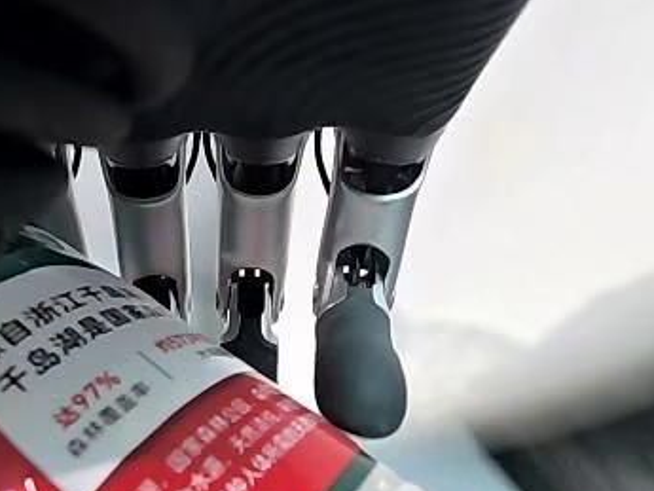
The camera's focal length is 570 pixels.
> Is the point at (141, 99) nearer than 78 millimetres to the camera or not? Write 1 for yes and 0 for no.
1
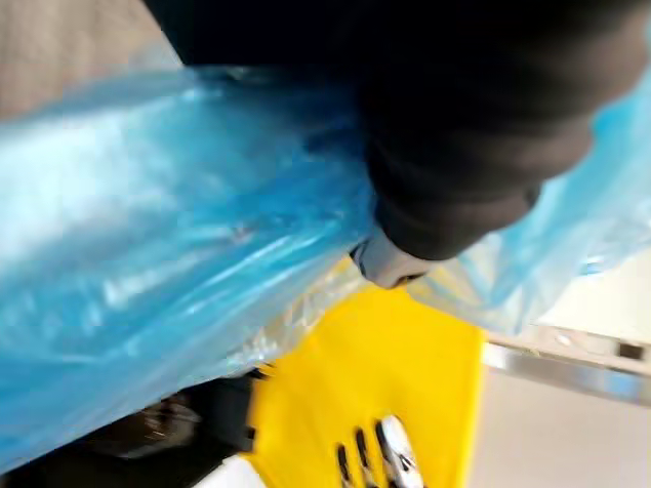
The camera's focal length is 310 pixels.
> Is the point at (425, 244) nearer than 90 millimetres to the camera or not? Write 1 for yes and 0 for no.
1
